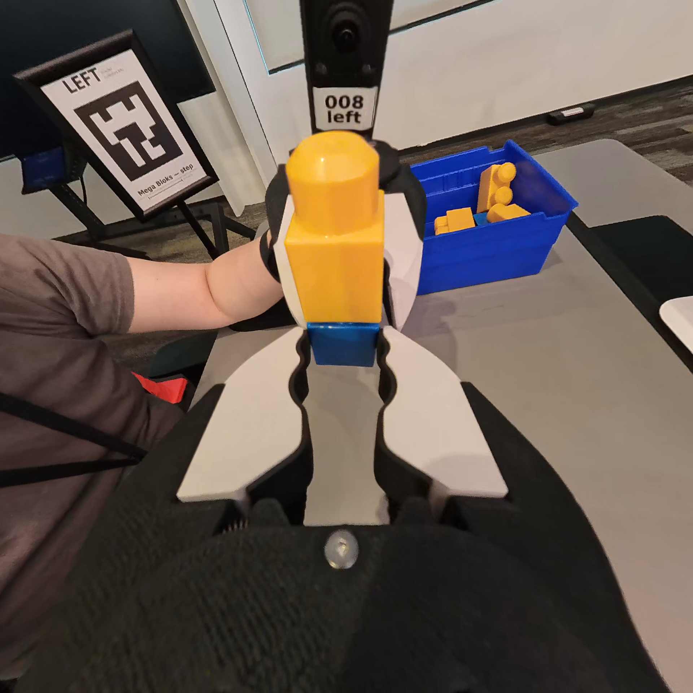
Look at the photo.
How far off is the yellow block @ (334, 262) from the blue block @ (343, 345)?
5.0 cm
what's the real distance point (167, 506) to point (692, 515)
35.8 cm
Give the depth of point (77, 65) relative to the camera.
58.6 cm
Compared with the yellow block @ (334, 262), is the blue block @ (343, 345) closer to the camera? (Y/N)
N
Depth reading at point (96, 35)?
97.2 cm
Estimate the distance that separates point (96, 35) and point (42, 482).
145.8 cm
whats closer to the camera point (470, 366) or point (692, 515)
point (692, 515)
